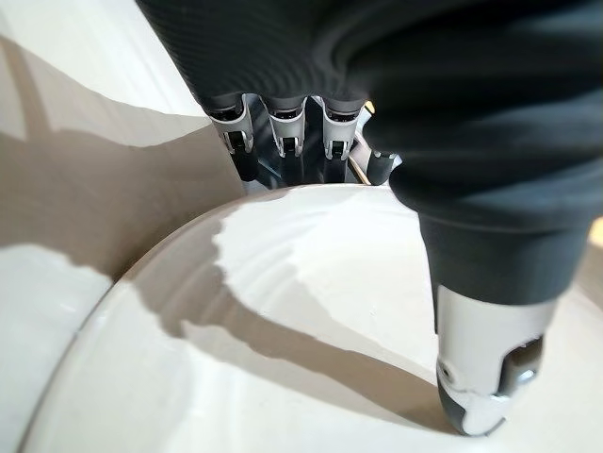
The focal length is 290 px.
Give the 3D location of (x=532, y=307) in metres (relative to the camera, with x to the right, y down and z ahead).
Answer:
(0.047, 0.013, 0.062)

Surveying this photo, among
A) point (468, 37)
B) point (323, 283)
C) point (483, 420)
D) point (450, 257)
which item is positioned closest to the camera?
point (468, 37)

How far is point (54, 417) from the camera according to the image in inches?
3.67

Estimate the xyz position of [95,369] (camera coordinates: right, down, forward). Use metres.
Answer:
(-0.076, 0.045, 0.105)

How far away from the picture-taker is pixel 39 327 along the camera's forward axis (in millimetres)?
110

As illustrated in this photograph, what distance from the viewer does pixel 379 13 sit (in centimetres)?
4.5

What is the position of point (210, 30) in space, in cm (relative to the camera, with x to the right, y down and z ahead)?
(-2.1, -4.5, 6.3)

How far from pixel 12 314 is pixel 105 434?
0.182ft

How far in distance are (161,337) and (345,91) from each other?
0.365 feet

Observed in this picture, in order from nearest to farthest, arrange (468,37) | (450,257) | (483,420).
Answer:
(468,37), (450,257), (483,420)

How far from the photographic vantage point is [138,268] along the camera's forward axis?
125 millimetres

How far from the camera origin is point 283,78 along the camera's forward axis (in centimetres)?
7.2

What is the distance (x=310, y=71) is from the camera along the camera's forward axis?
0.215ft

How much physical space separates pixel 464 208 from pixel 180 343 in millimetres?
113

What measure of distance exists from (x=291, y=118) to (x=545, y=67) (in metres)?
0.113

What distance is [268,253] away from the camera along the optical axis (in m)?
0.137

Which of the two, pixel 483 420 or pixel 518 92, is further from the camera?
pixel 483 420

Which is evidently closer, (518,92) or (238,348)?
(518,92)

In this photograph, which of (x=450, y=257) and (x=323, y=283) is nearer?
(x=450, y=257)

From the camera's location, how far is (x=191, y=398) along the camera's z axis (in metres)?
0.111

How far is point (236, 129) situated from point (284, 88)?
0.064 m

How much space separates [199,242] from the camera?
0.130m
